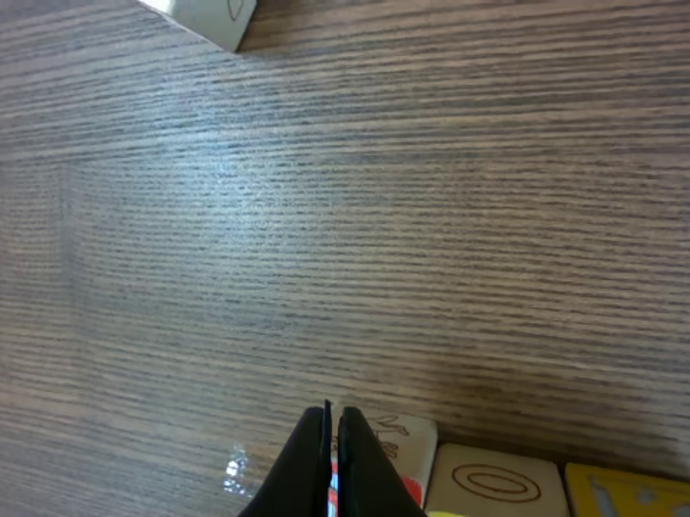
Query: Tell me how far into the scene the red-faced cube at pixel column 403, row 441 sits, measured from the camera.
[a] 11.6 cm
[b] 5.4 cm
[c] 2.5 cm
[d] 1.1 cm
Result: a
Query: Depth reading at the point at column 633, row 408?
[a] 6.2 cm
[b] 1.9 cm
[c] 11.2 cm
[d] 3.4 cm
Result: c
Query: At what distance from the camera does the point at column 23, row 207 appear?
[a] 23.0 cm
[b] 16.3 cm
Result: b
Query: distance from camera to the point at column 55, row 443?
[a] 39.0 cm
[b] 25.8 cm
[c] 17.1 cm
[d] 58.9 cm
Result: c
